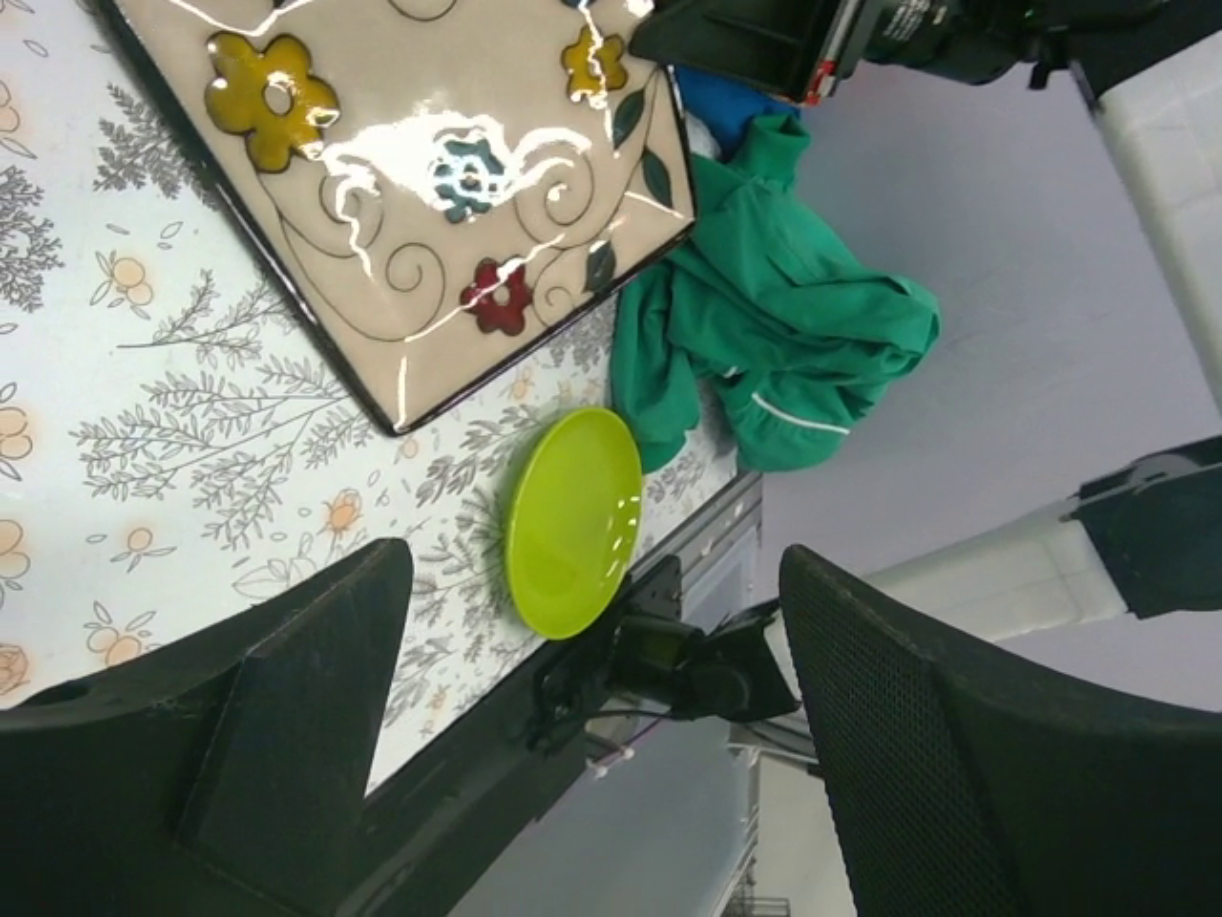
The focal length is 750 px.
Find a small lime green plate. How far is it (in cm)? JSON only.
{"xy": [575, 514], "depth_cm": 49.7}
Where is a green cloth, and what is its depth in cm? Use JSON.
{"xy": [760, 306], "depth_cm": 49.9}
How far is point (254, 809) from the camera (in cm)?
8.3
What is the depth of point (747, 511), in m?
0.790
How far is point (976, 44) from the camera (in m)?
0.370
